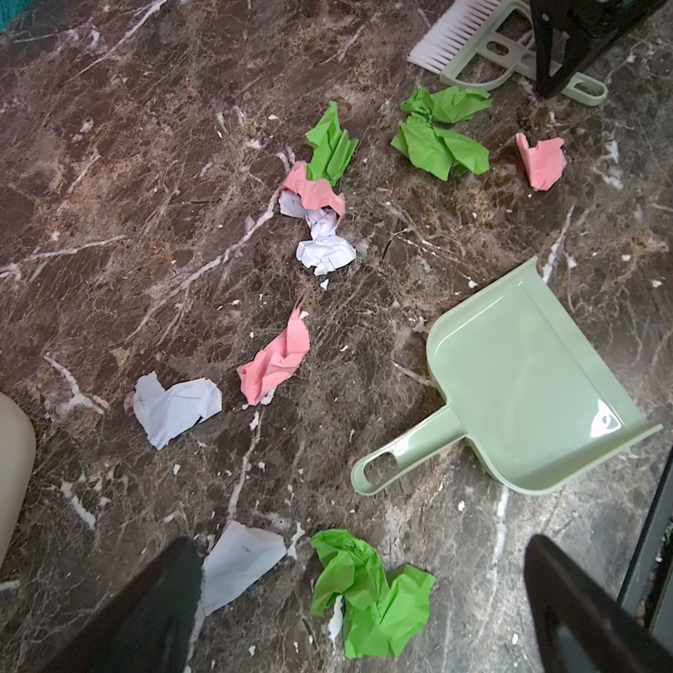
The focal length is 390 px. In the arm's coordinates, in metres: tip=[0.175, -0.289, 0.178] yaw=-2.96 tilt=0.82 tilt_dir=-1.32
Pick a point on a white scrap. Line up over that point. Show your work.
White scrap: pixel (241, 561)
Going straight down, the gripper lands at: (373, 513)
Gap right in the image ≈ -0.082 m
Gap up in the image ≈ -0.024 m
Image right, in the arm's axes = (cos(yaw), sin(yaw)) = (cos(-2.96), sin(-2.96)) = (-0.984, -0.181)
Image up, in the arm's axes = (-sin(yaw), cos(yaw)) = (0.181, -0.984)
Move = gap right × image right + gap up × image up = -0.082 × (-0.984, -0.181) + (-0.024) × (0.181, -0.984) = (0.076, 0.038) m
Target = tip + move = (0.175, -0.289) + (0.076, 0.038) = (0.251, -0.251) m
Length of the move = √(0.076² + 0.038²) = 0.085 m
Lined up before the move (within 0.02 m)? 0.085 ≥ 0.02, so no
